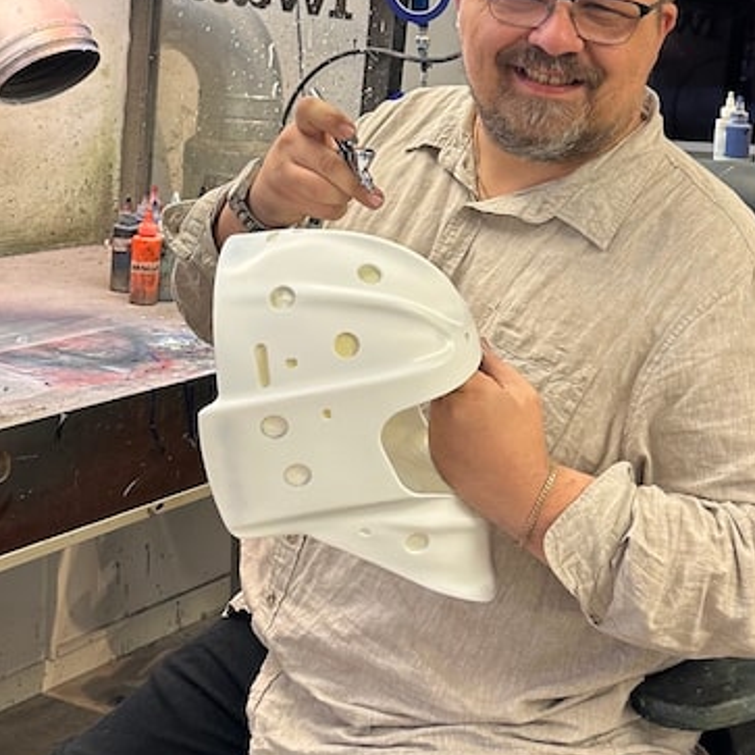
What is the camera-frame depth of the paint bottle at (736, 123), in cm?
253.7
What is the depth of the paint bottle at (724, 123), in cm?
256.2
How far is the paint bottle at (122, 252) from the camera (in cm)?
243.0
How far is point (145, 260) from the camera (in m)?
2.36
